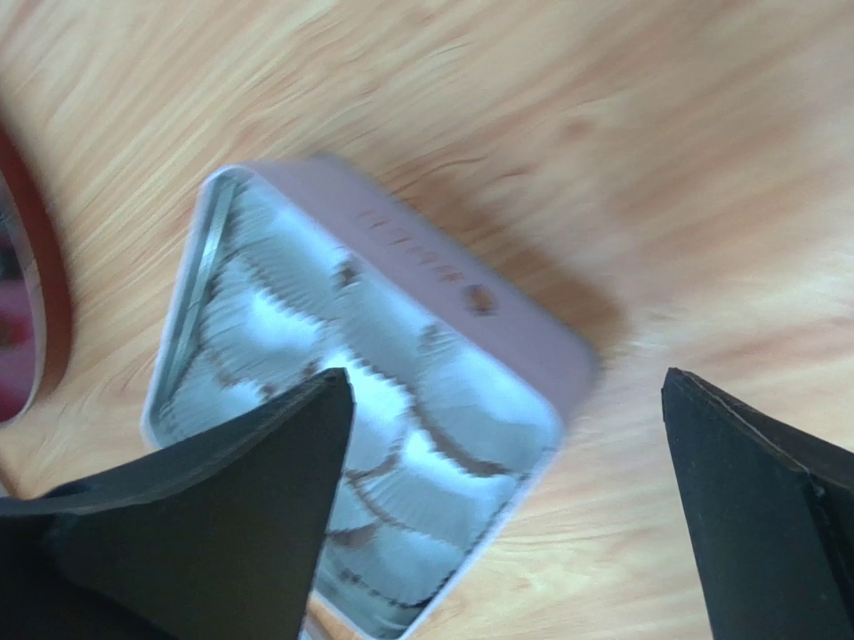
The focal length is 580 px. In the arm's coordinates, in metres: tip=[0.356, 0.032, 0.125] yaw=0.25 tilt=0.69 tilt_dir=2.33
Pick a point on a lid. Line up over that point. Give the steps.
Lid: pixel (7, 283)
Spot straight below the gripper: (605, 289)
Offset right in the picture ≈ -0.428 m
Offset up in the picture ≈ -0.027 m
Picture right, in the arm's axes = (cos(yaw), sin(yaw)) = (cos(0.25), sin(0.25)) = (0.969, 0.247)
Picture up, in the arm's axes = (-sin(yaw), cos(yaw)) = (-0.247, 0.969)
Move = offset right * picture right + offset up * picture up = -0.428 * (0.969, 0.247) + (-0.027) * (-0.247, 0.969) = (-0.408, -0.132) m
Target = tip + move = (0.356, 0.032) + (-0.408, -0.132) = (-0.052, -0.100) m
Length of the move = sqrt((-0.408)^2 + (-0.132)^2) = 0.429 m
Lined up to begin with (within 0.02 m)? 0.429 >= 0.02, so no
